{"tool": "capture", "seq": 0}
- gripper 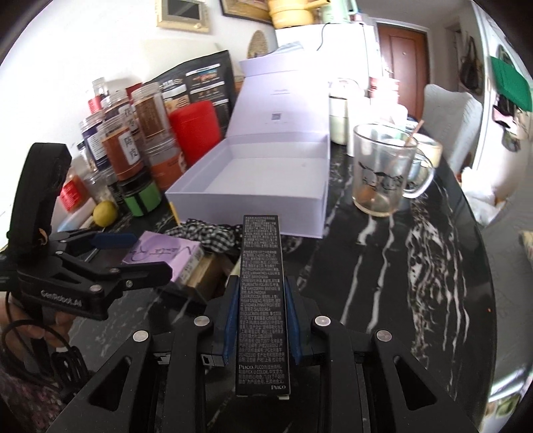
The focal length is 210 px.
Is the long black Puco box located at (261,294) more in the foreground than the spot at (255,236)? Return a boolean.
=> True
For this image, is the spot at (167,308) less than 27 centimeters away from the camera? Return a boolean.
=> True
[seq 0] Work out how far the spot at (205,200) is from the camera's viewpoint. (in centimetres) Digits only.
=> 25.8
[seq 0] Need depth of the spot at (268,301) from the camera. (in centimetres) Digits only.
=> 10.3
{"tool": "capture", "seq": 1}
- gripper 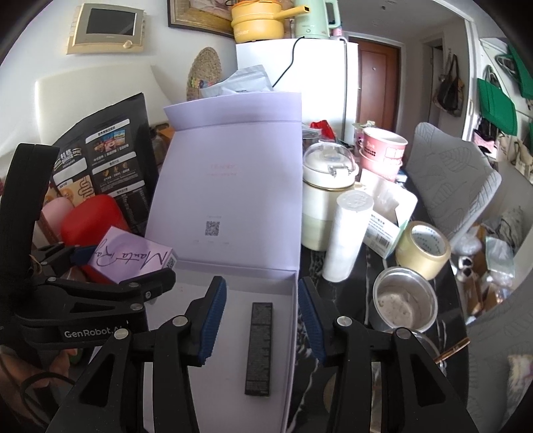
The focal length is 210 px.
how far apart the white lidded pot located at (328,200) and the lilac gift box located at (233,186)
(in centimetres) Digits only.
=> 12.6
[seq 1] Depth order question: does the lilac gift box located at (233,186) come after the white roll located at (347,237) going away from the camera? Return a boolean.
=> True
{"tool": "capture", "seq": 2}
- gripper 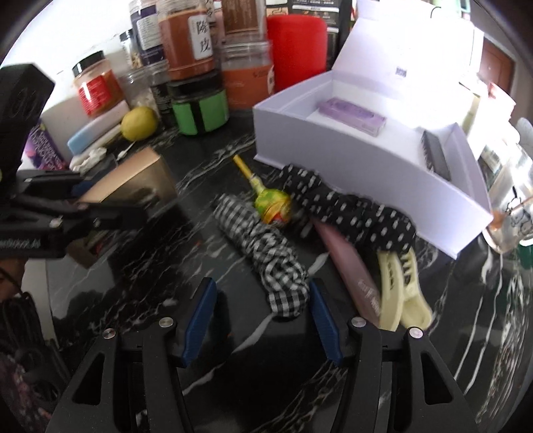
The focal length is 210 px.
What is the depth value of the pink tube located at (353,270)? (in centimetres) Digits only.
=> 11.7
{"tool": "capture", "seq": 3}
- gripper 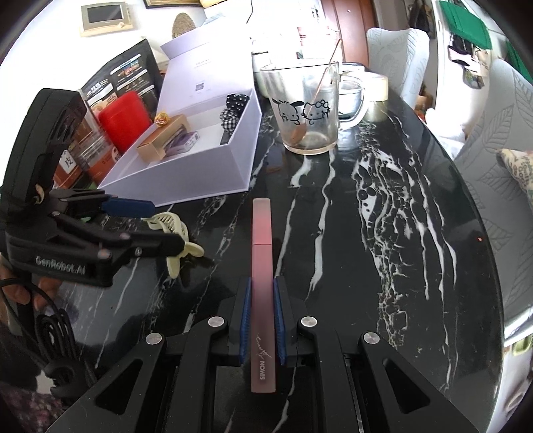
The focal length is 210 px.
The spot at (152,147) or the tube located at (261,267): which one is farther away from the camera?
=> spot at (152,147)
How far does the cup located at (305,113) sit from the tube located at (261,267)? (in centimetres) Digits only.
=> 15.7
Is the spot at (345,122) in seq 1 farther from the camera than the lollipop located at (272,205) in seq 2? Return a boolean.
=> True
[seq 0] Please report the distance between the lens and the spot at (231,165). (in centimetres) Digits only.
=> 42.5
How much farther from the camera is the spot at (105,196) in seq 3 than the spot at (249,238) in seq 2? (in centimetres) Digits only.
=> 2.9
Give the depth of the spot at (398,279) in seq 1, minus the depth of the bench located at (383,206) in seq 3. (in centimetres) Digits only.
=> 6.5
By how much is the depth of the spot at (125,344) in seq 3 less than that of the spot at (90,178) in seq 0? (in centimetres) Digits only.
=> 18.7
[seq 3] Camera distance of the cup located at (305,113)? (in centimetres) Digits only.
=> 18.1
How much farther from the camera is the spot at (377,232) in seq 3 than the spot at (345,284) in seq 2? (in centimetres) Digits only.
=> 2.4
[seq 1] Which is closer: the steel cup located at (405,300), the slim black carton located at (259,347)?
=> slim black carton
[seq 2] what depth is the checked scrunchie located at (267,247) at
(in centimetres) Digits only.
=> 11.5
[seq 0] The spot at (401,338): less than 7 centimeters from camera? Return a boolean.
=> False
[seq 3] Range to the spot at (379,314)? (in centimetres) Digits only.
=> 11.1
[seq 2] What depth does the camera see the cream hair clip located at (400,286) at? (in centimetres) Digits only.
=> 9.1
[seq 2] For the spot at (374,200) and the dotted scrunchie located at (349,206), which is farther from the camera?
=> spot at (374,200)
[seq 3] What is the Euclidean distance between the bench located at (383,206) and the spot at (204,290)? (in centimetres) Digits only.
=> 17.0
